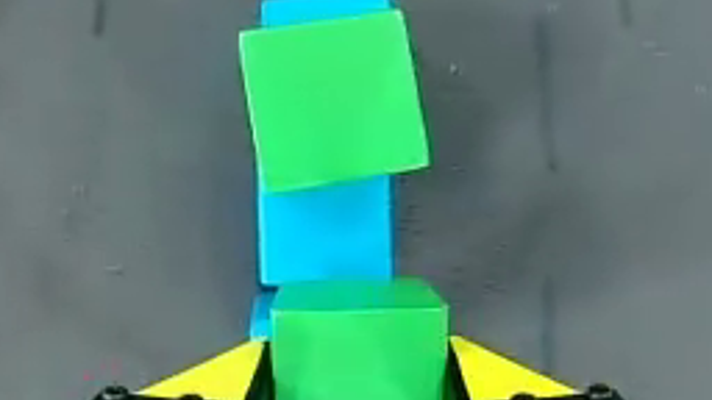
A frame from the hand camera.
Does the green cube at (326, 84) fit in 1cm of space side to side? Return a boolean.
False

